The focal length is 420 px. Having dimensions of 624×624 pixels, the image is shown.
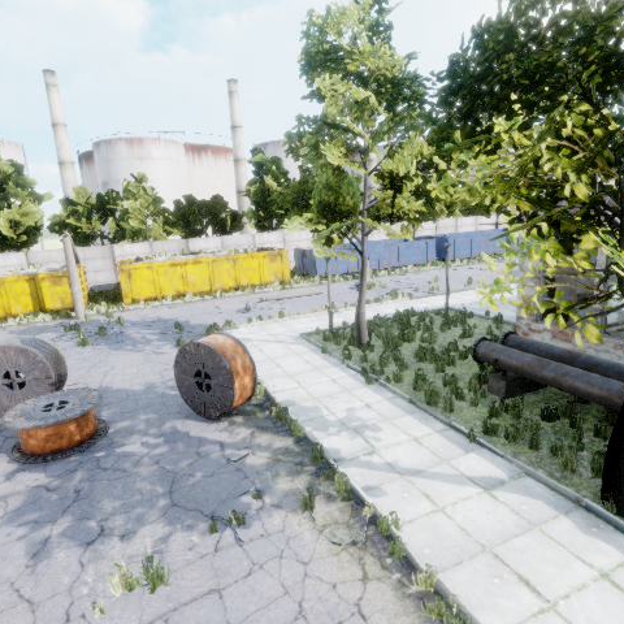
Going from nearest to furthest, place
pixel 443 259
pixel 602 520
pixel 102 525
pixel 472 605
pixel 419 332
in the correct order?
pixel 472 605 < pixel 602 520 < pixel 102 525 < pixel 419 332 < pixel 443 259

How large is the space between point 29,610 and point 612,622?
7411 millimetres

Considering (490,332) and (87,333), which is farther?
(87,333)

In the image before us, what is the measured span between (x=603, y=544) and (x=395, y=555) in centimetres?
303

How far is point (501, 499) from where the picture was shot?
23.5 ft

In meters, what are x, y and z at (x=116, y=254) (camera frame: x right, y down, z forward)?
(-15.57, -4.63, 32.89)

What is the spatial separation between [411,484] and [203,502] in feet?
12.5

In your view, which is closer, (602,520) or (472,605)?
(472,605)

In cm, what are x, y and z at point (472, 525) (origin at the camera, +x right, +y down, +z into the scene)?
(253, 337, 661)

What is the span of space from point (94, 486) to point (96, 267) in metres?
28.2

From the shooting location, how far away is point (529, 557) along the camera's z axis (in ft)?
19.5

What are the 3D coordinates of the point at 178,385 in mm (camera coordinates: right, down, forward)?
(-3534, 1937, 10981)

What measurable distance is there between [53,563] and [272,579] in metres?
3.43

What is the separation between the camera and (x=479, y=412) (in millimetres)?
10188

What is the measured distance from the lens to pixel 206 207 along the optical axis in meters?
40.4

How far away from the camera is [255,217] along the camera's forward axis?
3833cm

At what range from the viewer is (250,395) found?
10.8 metres

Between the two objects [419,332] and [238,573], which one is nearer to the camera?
[238,573]

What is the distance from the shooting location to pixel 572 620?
16.5 feet

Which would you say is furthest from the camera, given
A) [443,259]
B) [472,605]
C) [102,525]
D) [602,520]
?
[443,259]

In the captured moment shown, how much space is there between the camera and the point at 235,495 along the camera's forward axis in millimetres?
7615

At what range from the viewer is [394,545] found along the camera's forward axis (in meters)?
6.31

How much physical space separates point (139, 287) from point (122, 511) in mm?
22036
